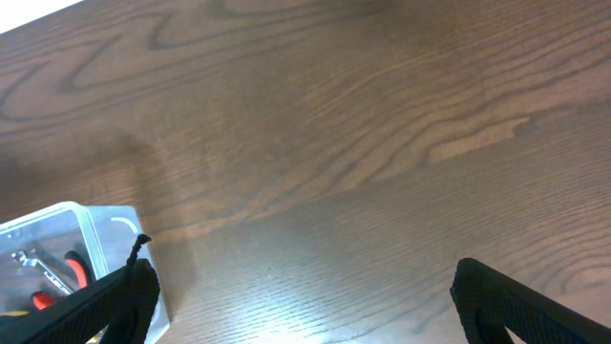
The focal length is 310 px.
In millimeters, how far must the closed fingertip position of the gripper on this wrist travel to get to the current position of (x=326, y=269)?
285

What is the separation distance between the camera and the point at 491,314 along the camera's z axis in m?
0.078

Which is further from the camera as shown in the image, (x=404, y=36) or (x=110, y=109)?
(x=110, y=109)

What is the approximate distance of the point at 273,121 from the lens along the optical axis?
0.380 metres

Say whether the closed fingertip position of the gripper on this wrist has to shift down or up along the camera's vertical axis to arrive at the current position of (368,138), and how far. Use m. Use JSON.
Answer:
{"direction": "up", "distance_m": 0.073}

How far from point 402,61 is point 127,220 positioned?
39.4 cm

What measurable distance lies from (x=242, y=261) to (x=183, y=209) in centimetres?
9.8

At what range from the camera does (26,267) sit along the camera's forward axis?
413 mm

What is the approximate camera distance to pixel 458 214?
351 mm

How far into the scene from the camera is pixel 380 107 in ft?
1.199

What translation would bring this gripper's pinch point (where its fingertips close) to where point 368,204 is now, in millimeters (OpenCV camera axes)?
(77, 4, 269)

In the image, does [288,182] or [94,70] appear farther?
[94,70]

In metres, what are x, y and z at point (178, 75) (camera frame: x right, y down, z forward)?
(-0.161, -0.122, 0.398)

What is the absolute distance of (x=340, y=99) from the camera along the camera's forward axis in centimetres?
37.2

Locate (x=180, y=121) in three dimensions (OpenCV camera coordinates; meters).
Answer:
(-0.156, -0.062, 0.395)

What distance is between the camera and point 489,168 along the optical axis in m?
0.349

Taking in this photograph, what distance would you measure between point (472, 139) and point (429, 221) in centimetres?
10.6

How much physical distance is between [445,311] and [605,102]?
0.290 metres

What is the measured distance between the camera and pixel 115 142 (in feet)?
1.330

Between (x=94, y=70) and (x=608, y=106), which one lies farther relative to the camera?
(x=94, y=70)

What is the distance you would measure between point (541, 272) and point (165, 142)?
18.41 inches

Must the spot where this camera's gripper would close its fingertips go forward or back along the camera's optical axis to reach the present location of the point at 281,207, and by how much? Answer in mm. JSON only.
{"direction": "forward", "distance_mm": 281}

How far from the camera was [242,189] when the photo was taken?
38.2 centimetres

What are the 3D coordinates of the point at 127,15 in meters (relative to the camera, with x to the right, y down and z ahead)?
(-0.234, -0.206, 0.409)

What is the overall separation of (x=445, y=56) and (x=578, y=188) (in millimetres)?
206
